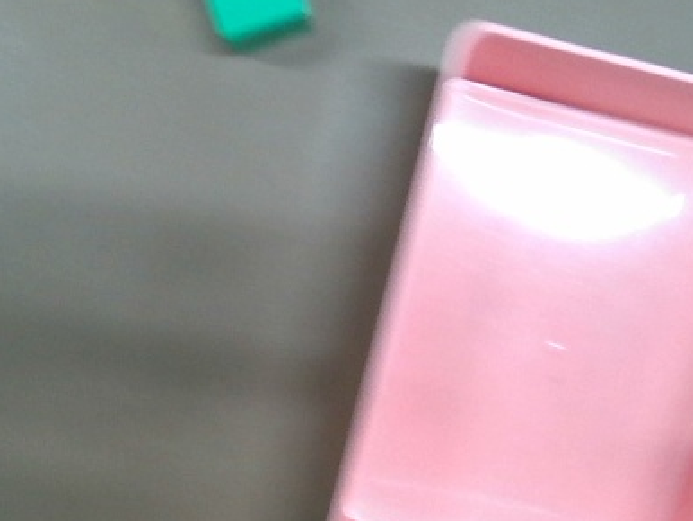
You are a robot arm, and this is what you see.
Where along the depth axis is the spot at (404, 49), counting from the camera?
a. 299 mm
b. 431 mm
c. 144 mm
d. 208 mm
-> b. 431 mm
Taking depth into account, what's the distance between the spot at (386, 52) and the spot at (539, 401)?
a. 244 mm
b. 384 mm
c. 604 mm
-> a. 244 mm
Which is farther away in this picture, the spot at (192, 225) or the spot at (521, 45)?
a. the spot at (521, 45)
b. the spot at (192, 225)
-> b. the spot at (192, 225)
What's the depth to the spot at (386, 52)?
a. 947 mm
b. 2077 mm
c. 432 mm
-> c. 432 mm
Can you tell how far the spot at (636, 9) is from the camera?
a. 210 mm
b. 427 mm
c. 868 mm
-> b. 427 mm
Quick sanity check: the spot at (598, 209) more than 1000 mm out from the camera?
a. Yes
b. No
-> b. No
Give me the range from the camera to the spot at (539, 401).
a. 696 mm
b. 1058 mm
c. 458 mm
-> c. 458 mm
